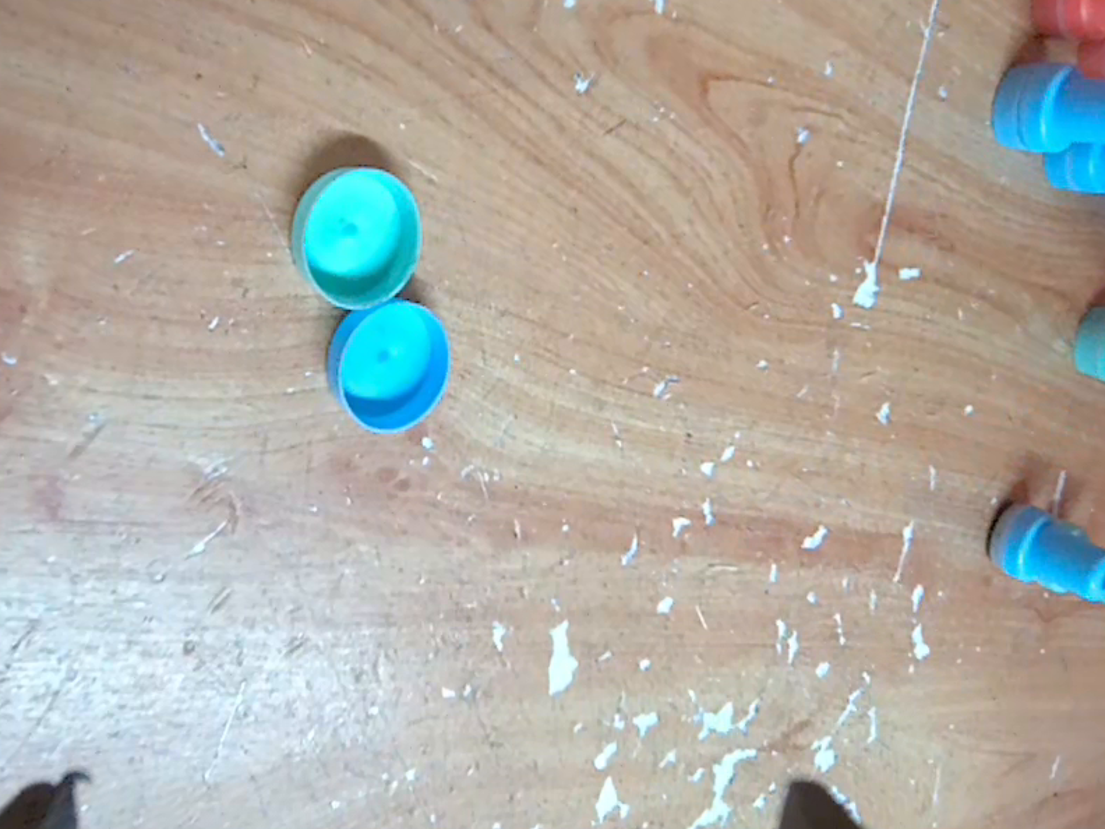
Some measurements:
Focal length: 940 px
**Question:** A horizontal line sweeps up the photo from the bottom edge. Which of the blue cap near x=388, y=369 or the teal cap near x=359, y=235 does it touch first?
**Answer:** The blue cap

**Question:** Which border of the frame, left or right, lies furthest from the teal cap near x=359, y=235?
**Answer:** Right

